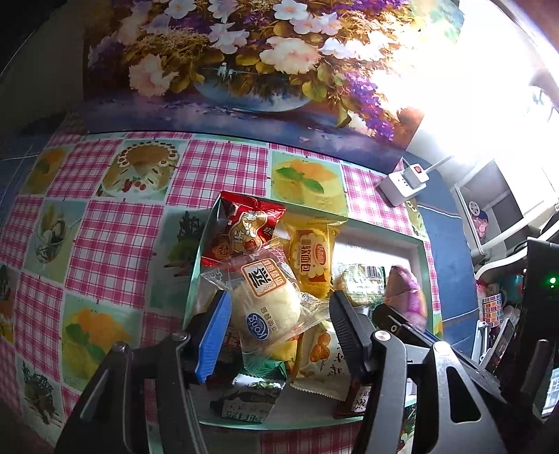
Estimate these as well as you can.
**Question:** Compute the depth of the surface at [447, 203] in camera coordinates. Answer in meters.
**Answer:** About 0.395 m.

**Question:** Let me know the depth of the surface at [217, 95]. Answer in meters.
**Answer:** About 0.248 m.

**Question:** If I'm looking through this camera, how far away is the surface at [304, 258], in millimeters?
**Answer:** About 196 mm.

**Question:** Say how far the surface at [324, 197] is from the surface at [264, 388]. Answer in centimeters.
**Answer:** About 24.6 cm.

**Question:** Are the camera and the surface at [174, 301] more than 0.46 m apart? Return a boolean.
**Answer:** False

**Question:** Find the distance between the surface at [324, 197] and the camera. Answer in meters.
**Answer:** About 0.293 m.

